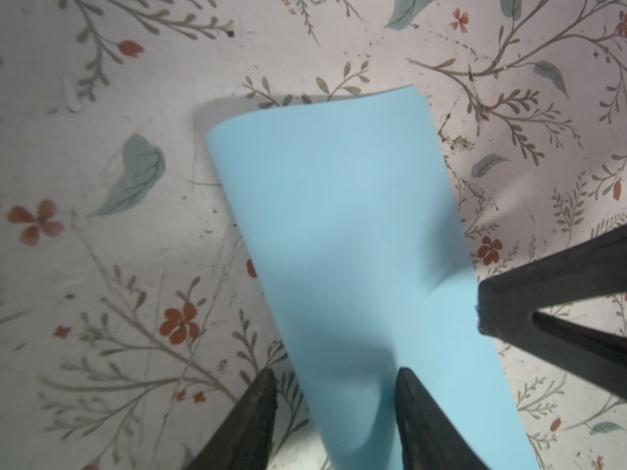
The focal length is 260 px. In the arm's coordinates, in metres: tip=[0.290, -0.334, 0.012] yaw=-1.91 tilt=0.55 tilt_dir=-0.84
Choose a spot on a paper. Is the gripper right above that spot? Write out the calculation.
Paper: at (333, 173)
Going straight down, the gripper lands at: (325, 370)
Error right in the picture ≈ 0.002 m
Error up in the picture ≈ 0.073 m
Picture right, in the arm's axes = (cos(yaw), sin(yaw)) = (cos(-1.91), sin(-1.91)) = (-0.333, -0.943)
Picture up, in the arm's axes = (-sin(yaw), cos(yaw)) = (0.943, -0.333)
Move = error right × picture right + error up × picture up = 0.002 × (-0.333, -0.943) + 0.073 × (0.943, -0.333) = (0.068, -0.026) m
Goal = tip + move = (0.290, -0.334) + (0.068, -0.026) = (0.358, -0.360) m
Distance to move = √(0.068² + (-0.026)²) = 0.073 m
Lined up (within 0.02 m)? 0.073 ≥ 0.02, so no
